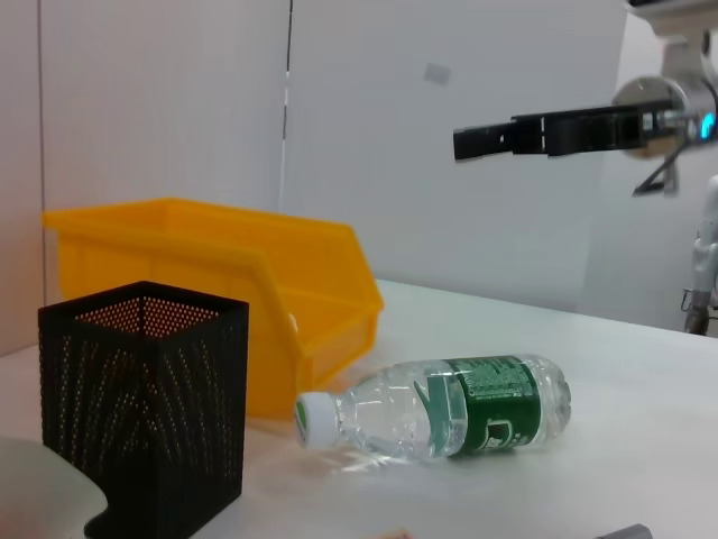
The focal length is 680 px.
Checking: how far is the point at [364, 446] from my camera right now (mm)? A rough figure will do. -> The depth is 413 mm.
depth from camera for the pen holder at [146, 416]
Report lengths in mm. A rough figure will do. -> Somewhere near 305 mm.
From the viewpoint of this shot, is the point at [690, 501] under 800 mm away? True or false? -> true
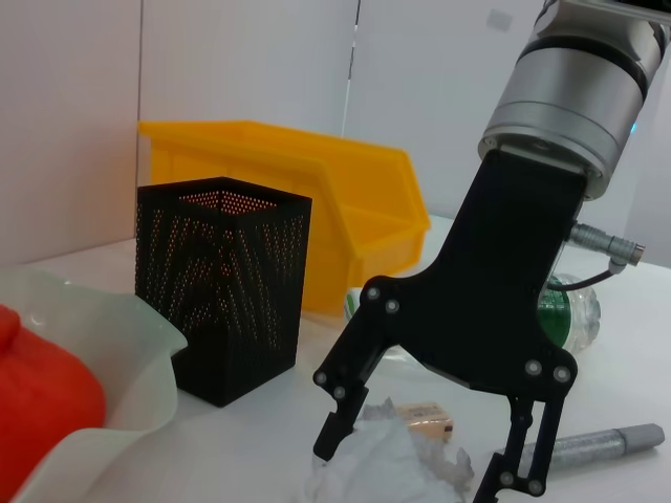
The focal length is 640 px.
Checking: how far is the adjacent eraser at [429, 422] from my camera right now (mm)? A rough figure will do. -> The depth is 341 mm.
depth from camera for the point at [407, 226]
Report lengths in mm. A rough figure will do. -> Somewhere near 563 mm.
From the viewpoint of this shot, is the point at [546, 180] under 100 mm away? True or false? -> false
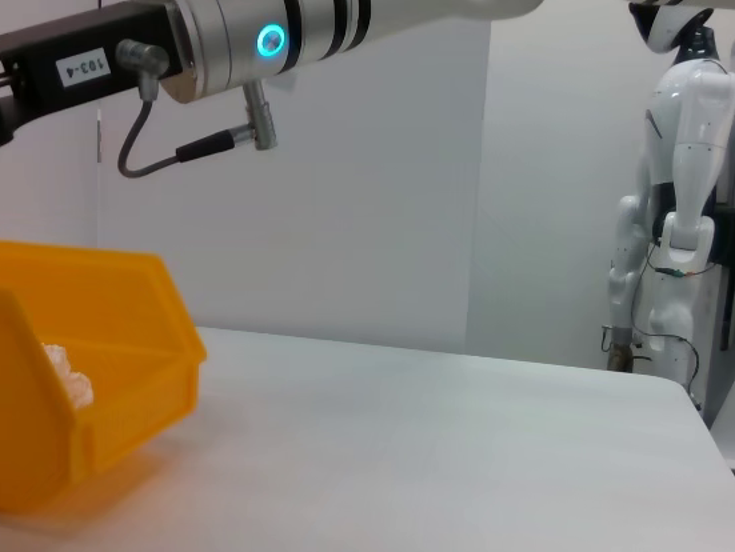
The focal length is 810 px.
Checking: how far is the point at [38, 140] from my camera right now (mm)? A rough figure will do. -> The depth is 765 mm.
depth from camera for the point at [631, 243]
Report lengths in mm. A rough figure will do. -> Somewhere near 2299 mm.
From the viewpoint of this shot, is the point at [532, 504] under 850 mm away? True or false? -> true
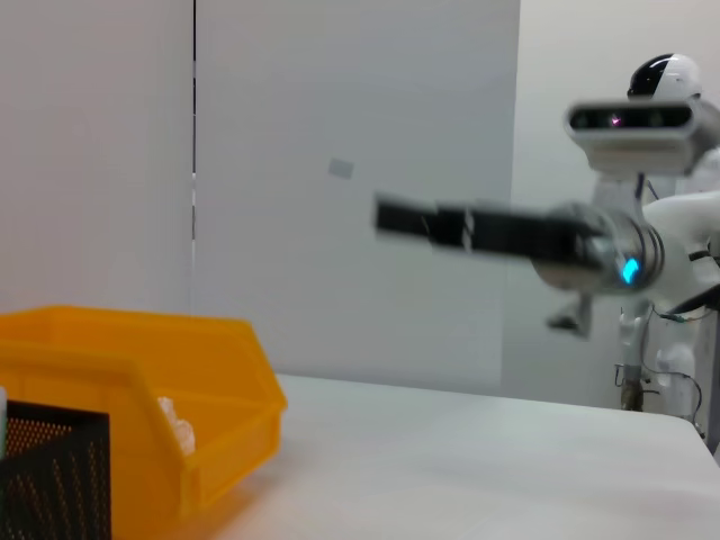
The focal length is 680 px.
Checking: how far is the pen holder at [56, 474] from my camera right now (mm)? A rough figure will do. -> The depth is 293 mm.
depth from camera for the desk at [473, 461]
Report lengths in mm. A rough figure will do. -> Somewhere near 585 mm.
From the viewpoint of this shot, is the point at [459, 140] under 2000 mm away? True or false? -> true
